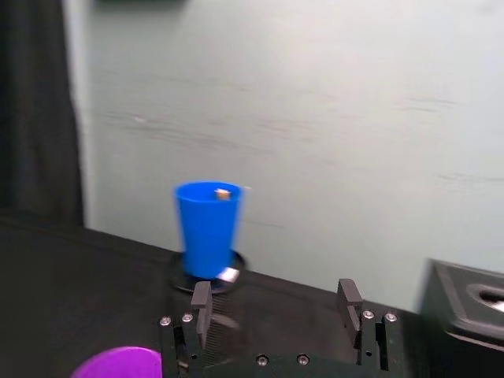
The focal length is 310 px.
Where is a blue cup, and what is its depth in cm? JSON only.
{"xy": [206, 228], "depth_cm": 27.2}
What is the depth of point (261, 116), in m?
0.730
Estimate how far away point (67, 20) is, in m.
0.803
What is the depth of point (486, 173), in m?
0.615
